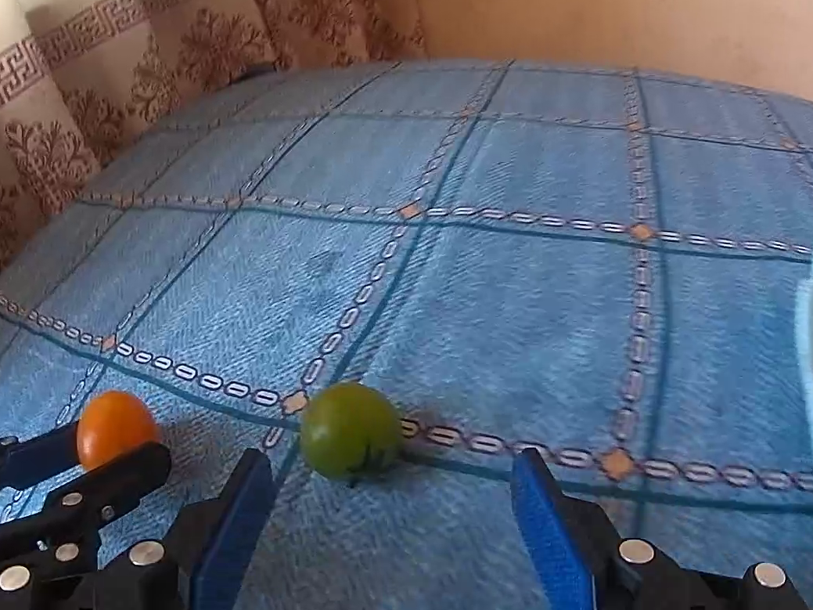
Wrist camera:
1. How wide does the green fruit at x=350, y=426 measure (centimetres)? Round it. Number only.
3
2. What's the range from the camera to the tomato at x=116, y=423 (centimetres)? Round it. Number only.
16
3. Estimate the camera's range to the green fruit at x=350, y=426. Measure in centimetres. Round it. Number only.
15
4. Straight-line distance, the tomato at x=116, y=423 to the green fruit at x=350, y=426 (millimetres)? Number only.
93
